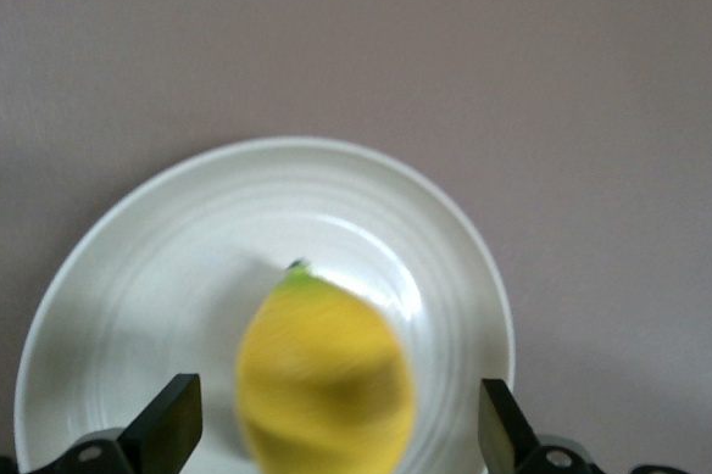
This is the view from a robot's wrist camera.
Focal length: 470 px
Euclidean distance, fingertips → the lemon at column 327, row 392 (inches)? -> 0.5 inches
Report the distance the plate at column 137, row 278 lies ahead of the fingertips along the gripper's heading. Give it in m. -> 0.025 metres
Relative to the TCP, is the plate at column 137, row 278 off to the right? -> no
